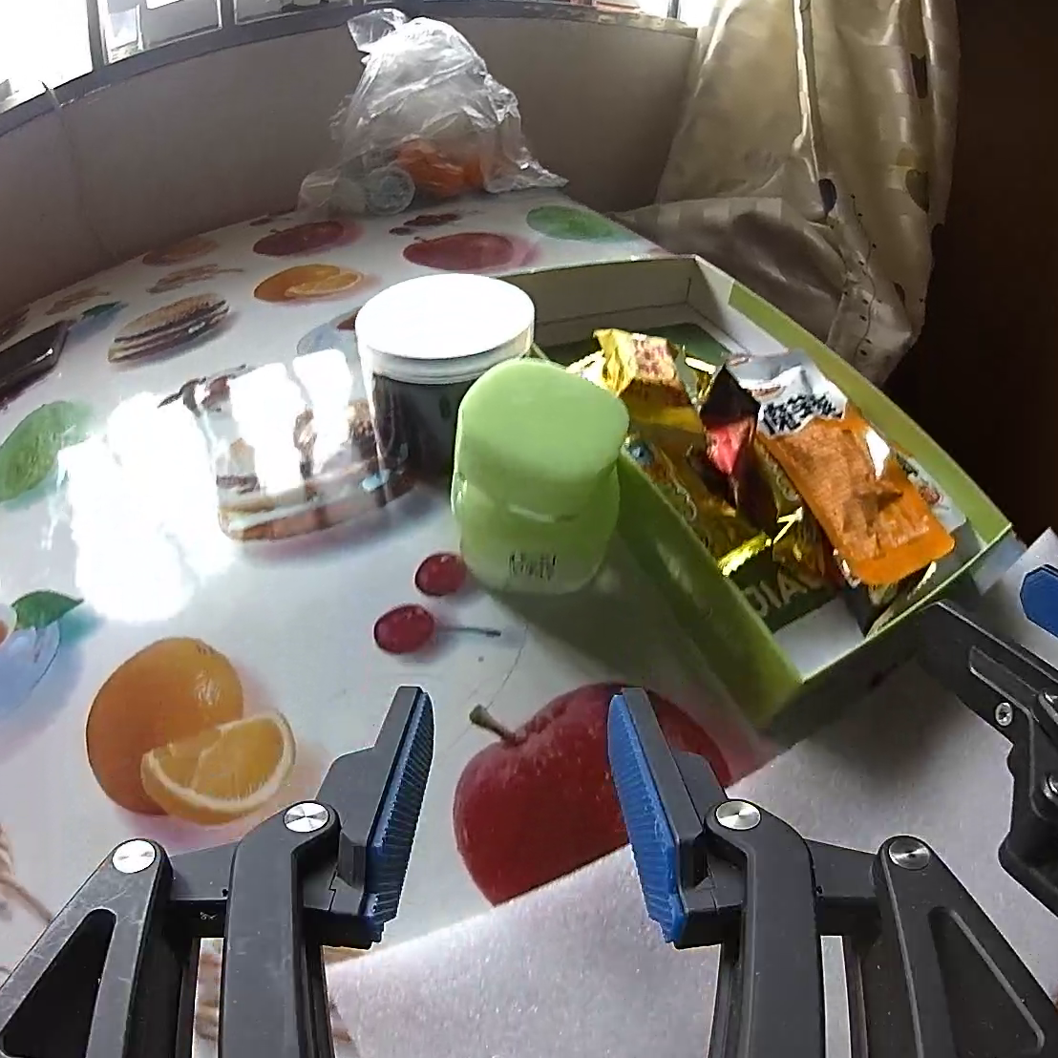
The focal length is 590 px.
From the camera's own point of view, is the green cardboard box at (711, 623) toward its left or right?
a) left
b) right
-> b
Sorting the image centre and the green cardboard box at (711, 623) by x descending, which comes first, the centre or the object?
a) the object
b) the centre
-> a
